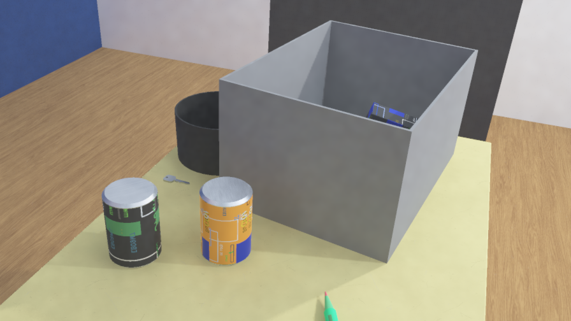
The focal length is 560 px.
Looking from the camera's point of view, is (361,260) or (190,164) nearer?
(361,260)

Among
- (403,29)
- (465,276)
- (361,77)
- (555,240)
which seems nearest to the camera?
(465,276)

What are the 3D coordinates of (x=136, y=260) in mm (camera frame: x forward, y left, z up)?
(778, 208, -140)

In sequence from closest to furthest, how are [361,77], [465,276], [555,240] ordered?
[465,276] < [361,77] < [555,240]

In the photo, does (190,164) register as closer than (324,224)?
No

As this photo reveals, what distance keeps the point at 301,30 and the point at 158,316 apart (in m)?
0.975

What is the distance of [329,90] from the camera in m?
1.210

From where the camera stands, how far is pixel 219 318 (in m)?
0.716

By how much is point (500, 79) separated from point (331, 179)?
772mm

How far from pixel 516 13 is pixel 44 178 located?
6.992 feet

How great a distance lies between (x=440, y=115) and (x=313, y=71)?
34.1cm

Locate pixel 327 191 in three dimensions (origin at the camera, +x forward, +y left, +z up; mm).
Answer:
(824, -63, -46)

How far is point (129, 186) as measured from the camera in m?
0.769

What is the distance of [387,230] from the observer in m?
0.802

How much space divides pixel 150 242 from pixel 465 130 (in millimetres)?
981

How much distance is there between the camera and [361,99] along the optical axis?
46.53 inches

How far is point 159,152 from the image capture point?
284.5 centimetres

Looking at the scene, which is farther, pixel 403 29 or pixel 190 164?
pixel 403 29

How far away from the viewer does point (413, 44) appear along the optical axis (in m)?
1.077

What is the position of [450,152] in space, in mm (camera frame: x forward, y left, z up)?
(1086, -321, 16)

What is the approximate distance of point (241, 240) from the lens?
0.787m

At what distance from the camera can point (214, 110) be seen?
1.125 metres

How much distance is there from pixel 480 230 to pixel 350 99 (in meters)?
0.415
